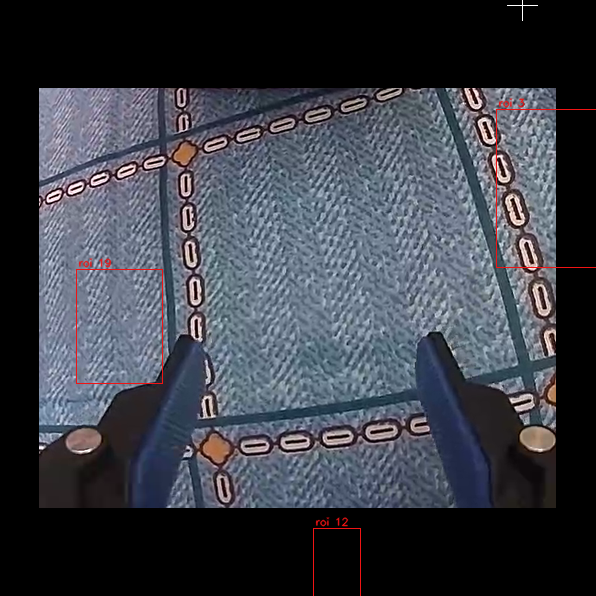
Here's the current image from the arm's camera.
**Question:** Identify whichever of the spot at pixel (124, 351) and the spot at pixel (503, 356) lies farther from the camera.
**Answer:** the spot at pixel (124, 351)

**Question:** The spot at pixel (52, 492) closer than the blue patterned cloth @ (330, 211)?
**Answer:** yes

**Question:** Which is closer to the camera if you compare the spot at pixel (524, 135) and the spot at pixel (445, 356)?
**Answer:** the spot at pixel (445, 356)

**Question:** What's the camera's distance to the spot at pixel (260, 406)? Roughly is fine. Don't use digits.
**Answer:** one hundred seventy-eight millimetres

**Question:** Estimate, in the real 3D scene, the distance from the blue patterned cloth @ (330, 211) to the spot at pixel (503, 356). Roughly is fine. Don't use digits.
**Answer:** eighty-three millimetres

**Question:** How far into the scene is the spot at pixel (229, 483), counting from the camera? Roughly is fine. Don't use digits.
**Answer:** one hundred seventy-seven millimetres

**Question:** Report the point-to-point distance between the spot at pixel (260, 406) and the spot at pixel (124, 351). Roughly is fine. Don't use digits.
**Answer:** sixty-five millimetres

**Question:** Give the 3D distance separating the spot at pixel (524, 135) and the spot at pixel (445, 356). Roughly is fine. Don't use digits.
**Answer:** ninety-seven millimetres

